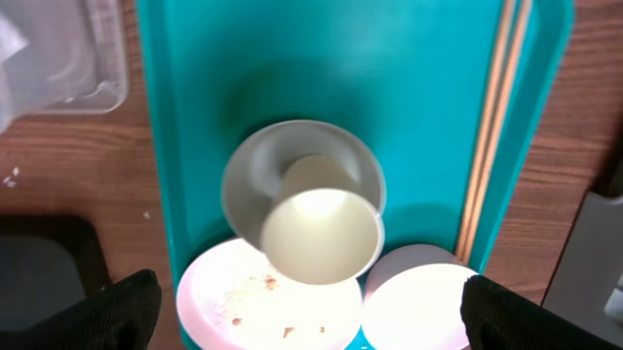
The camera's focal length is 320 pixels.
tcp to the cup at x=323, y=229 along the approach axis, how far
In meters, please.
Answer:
0.094 m
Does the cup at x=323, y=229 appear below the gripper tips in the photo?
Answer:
no
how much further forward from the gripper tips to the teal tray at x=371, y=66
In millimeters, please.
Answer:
185 mm
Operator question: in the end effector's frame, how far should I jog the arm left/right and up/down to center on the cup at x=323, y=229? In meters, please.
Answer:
right 0.008 m, down 0.047 m
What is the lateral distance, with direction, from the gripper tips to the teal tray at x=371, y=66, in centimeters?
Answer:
right 4.6 cm
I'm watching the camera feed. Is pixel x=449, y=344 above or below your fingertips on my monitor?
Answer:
below
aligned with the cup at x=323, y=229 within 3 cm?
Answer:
no
